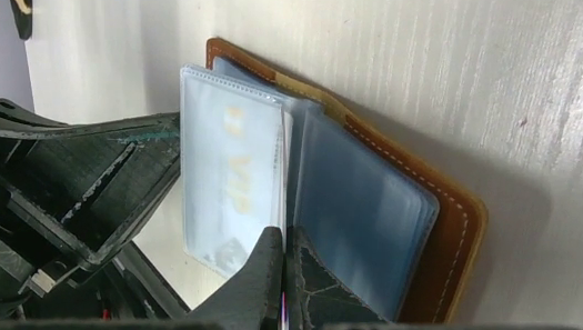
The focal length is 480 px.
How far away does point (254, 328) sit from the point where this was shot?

72 mm

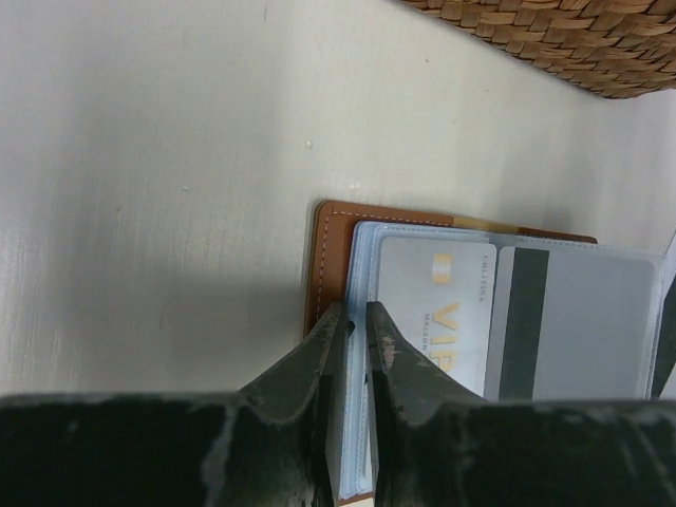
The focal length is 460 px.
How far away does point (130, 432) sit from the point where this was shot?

33 mm

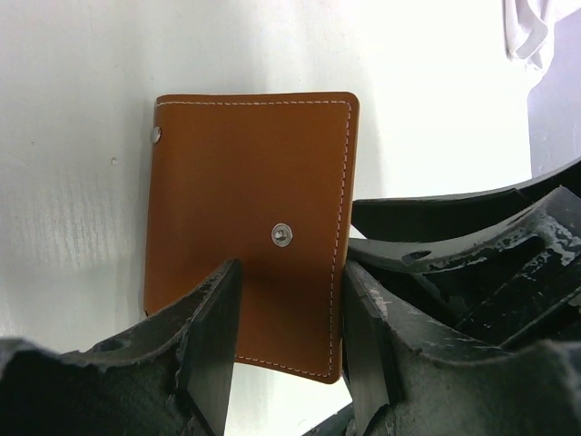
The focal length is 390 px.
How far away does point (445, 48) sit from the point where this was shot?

355 mm

